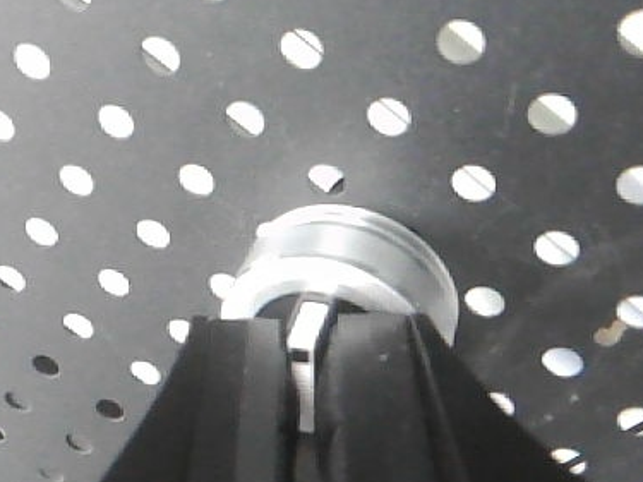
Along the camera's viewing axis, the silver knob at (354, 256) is 12.7 cm out.
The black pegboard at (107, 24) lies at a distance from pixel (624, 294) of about 9.4 cm.
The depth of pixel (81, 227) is 16.3 cm.
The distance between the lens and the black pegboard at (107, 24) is 13.7 cm.
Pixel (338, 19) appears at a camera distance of 12.8 cm.
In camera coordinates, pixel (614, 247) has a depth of 13.9 cm.
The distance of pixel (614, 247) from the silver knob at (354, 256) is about 4.4 cm.
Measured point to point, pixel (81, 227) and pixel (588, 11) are 10.0 cm apart.
